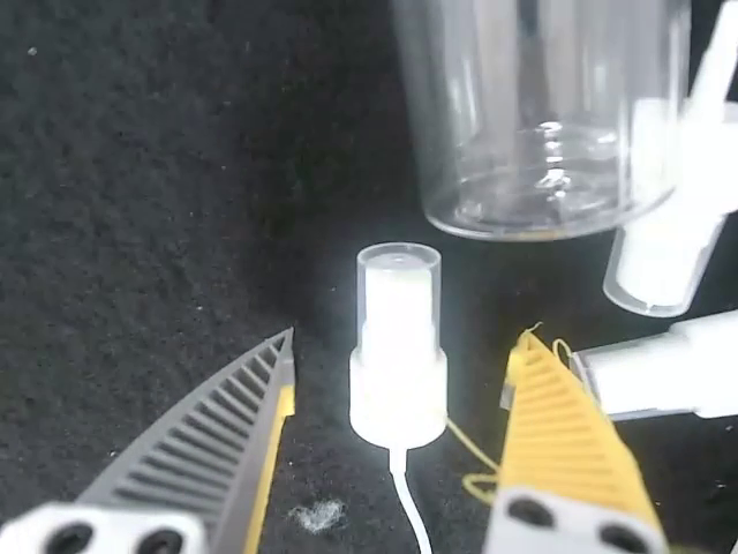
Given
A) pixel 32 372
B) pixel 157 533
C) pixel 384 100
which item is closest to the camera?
pixel 157 533

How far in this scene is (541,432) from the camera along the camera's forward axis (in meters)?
0.096

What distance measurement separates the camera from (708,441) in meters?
0.137

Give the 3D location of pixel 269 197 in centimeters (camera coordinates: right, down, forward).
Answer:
(-1.9, -1.6, 11.5)

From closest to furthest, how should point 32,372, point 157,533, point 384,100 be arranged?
point 157,533, point 384,100, point 32,372

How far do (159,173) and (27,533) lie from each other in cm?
7.2

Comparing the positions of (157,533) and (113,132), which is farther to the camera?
(113,132)

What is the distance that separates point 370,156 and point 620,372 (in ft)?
0.239

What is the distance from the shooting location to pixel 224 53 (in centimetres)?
10.5

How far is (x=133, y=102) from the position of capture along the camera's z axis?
0.357 feet

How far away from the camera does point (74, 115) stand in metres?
0.110

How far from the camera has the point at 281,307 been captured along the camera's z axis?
126 mm

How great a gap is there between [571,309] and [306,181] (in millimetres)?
68

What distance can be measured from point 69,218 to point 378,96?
2.92 inches

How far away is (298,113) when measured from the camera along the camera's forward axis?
108 mm

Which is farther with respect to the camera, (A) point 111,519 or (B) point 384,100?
(B) point 384,100

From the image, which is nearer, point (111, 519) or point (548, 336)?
point (111, 519)

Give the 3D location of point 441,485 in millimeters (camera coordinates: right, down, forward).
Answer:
(24, 59, 145)

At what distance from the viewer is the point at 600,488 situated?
0.078 metres

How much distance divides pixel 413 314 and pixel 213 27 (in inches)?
2.72

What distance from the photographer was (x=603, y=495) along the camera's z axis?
7.7cm

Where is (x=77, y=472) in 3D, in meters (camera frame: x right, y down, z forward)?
(-0.078, 0.056, 0.148)

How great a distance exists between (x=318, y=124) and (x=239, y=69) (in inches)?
0.74
